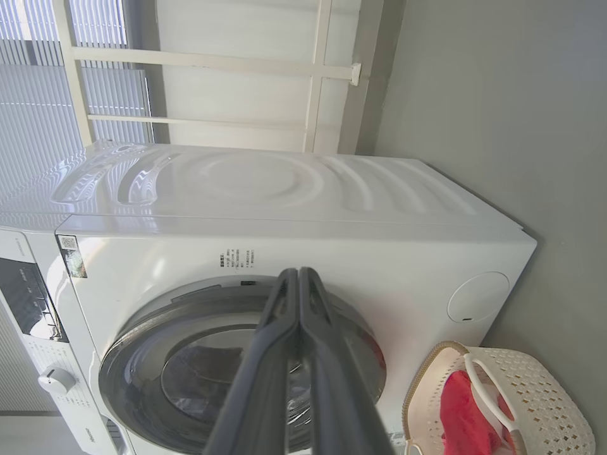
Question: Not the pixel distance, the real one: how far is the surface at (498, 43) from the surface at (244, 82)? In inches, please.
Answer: 29.9in

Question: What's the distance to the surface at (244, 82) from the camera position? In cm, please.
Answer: 105.0cm

